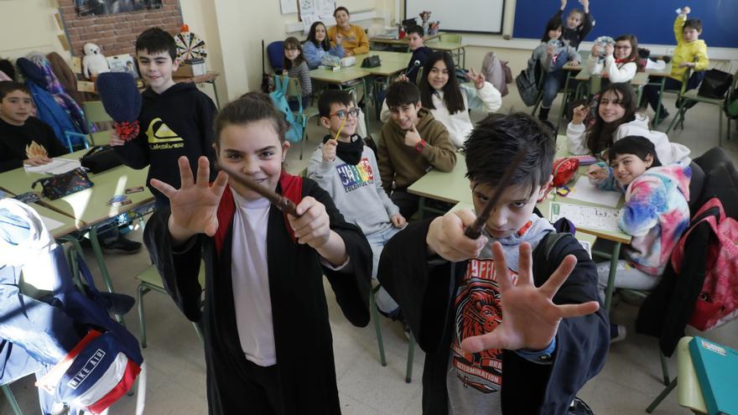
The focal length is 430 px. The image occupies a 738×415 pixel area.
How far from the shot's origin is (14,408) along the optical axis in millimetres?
1864

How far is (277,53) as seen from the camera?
6328 millimetres

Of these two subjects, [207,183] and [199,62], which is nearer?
[207,183]

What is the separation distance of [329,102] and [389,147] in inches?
21.4

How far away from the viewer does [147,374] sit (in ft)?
7.26

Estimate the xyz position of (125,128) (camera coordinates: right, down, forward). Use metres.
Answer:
(-1.10, -0.36, 1.96)

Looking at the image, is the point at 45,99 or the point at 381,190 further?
the point at 45,99

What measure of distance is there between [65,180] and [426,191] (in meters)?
1.91

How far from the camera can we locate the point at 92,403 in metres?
1.73

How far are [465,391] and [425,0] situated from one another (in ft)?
28.5

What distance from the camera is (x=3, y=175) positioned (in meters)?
2.58

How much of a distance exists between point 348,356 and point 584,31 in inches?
236

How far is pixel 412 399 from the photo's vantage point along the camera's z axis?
79.4 inches

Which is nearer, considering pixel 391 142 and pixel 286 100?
pixel 391 142

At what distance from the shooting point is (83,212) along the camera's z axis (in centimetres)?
211

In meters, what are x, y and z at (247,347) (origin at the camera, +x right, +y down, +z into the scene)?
(-0.33, 0.38, 1.17)

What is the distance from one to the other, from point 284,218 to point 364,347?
1.46 m

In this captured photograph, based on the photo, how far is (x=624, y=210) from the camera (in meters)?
1.90

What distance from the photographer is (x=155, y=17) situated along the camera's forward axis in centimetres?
514

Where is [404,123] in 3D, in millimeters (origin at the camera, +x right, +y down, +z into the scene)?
(207, -487, 2504)

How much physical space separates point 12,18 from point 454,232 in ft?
16.7

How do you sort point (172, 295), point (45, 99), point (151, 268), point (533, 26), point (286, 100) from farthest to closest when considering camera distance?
point (533, 26) → point (286, 100) → point (45, 99) → point (151, 268) → point (172, 295)

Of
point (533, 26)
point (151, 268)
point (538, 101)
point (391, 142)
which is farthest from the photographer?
point (533, 26)
